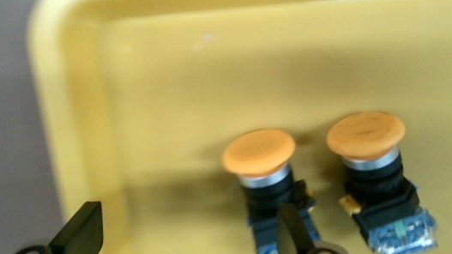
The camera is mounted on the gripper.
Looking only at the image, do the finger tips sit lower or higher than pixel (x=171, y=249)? higher
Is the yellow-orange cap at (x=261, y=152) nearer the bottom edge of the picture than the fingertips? no
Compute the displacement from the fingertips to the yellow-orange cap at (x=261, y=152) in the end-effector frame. 3.6 centimeters to the right / 2.6 centimeters up / 1.9 centimeters forward
